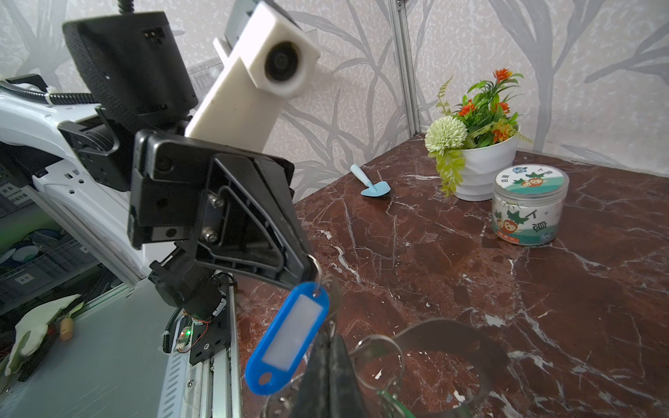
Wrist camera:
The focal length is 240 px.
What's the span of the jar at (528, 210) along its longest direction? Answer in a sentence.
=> That's around 4.5 in.
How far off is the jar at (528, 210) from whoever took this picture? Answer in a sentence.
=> I'd say 12.9 in.
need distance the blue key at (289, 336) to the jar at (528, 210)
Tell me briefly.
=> About 14.9 in apart.
